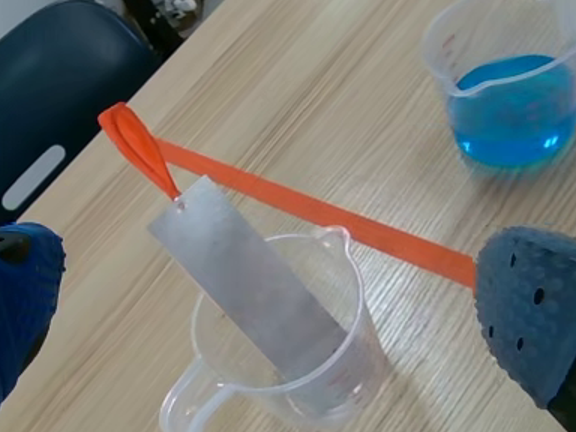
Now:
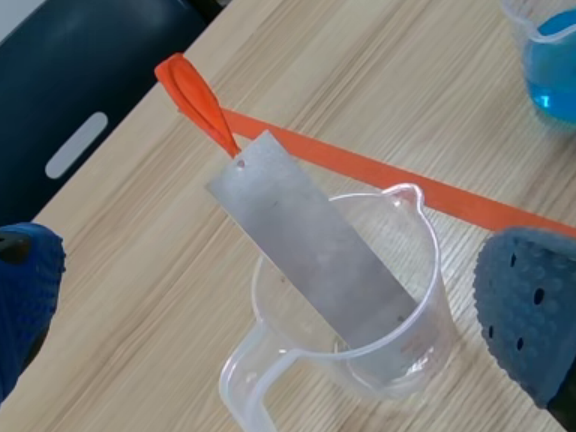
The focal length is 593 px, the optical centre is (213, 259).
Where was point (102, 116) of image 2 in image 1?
[60, 148]
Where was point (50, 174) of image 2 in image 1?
[6, 206]
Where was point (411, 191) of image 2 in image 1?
[340, 233]
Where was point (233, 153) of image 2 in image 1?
[173, 196]
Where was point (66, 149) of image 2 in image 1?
[23, 180]
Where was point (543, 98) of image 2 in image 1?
[465, 144]
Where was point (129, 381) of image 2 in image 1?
[78, 414]
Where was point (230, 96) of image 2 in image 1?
[181, 134]
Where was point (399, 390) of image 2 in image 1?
[335, 420]
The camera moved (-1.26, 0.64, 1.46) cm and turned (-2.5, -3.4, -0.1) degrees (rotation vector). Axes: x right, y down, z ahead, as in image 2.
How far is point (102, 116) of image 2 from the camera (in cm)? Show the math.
In image 1: (60, 148)
Lens distortion: small
With the camera's turn undone = (60, 148) rotated by (2.5, 3.4, 0.1) degrees = (96, 122)
Parallax in x = 96 - 102 = -6 px, too small to triangulate
Depth ~ 79.4 cm
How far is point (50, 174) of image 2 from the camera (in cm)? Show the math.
In image 1: (6, 206)
Lens distortion: small
With the camera's turn undone = (6, 206) rotated by (2.5, 3.4, 0.1) degrees = (44, 181)
Parallax in y = 181 - 174 = 7 px, too small to triangulate
Depth ~ 78.1 cm
